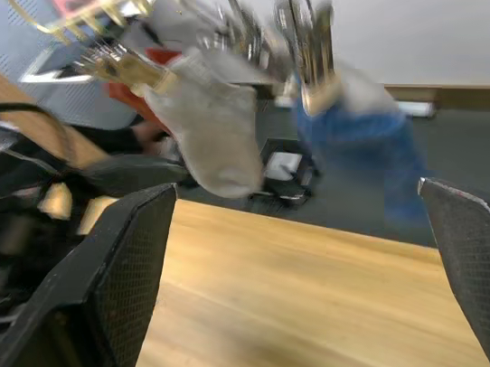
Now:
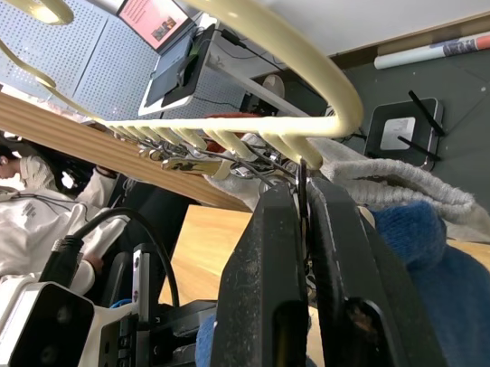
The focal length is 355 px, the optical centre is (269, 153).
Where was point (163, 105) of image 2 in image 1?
[55, 77]
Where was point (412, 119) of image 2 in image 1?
[296, 155]
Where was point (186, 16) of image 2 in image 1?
out of view
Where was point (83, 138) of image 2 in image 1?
out of view
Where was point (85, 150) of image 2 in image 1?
out of view
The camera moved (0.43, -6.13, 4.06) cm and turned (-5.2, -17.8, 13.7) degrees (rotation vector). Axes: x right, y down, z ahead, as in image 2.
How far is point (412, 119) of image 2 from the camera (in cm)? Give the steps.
Same point in image 1: (296, 155)
Lens distortion: small
Corrected for the turn = (296, 155) rotated by (5.2, 17.8, -13.7) degrees = (408, 101)
Parallax in y = 101 - 119 = -18 px
Pixels from centre = 101 - 153 = -52 px
Depth = (focal length * move down - pixels from centre * move ahead) / parallax = (355 * (-6.13) - (-52) * 4.06) / (-18) = (-2176.15 - (-211.12)) / (-18) = -1965.03 / (-18) = 109.2 cm
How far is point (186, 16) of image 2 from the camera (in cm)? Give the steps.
Same point in image 1: out of view, so can't triangulate
Depth: about 121.6 cm
